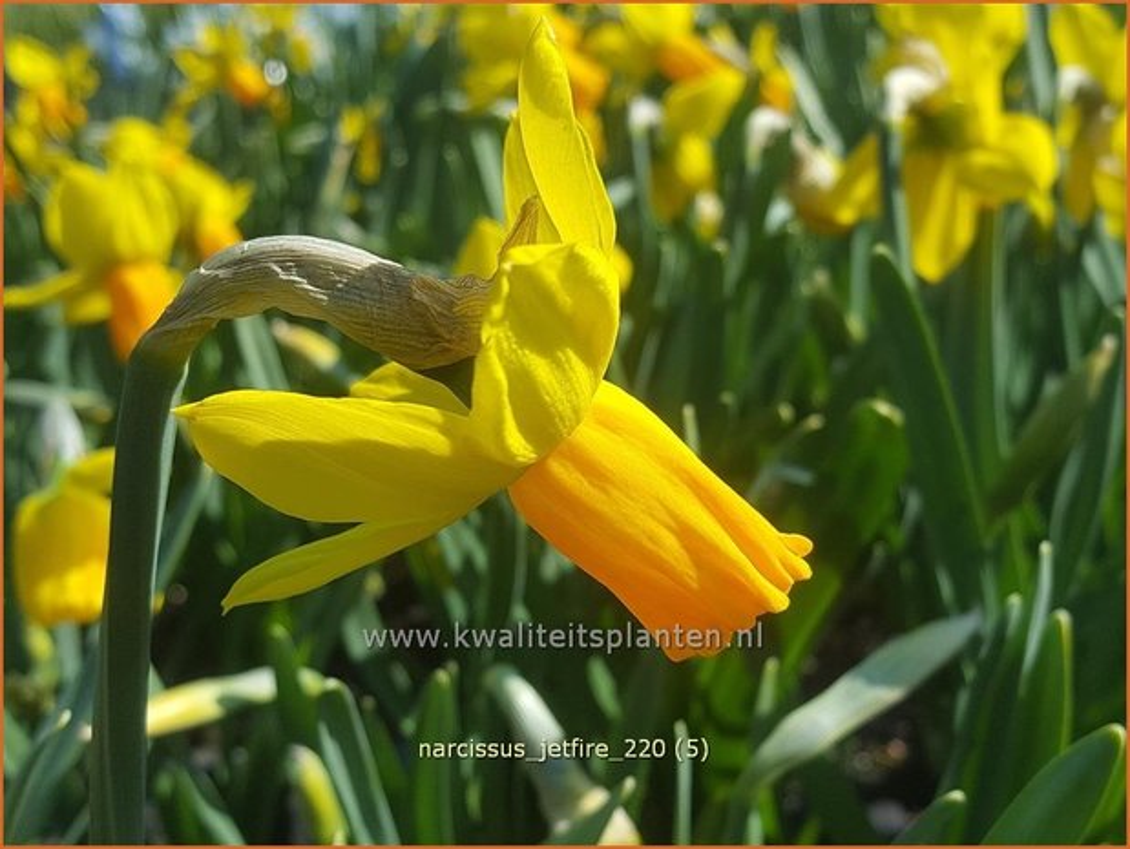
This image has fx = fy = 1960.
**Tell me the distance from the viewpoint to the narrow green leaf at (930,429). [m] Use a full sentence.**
The camera is separated from the narrow green leaf at (930,429) by 0.318 metres.

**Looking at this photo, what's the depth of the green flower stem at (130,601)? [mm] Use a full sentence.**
In camera coordinates, the green flower stem at (130,601) has a depth of 190 millimetres.

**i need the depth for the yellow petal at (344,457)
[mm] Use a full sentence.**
The range from the camera to the yellow petal at (344,457) is 184 millimetres.

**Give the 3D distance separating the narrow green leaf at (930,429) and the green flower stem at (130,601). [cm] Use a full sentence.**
Going straight from the narrow green leaf at (930,429) to the green flower stem at (130,601) covers 16.4 centimetres.

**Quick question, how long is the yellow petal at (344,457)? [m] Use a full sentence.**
Physically, the yellow petal at (344,457) is about 0.030 metres in length.

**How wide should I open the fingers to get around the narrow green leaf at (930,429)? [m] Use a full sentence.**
A gripper closing on the narrow green leaf at (930,429) needs an opening of about 0.008 metres.

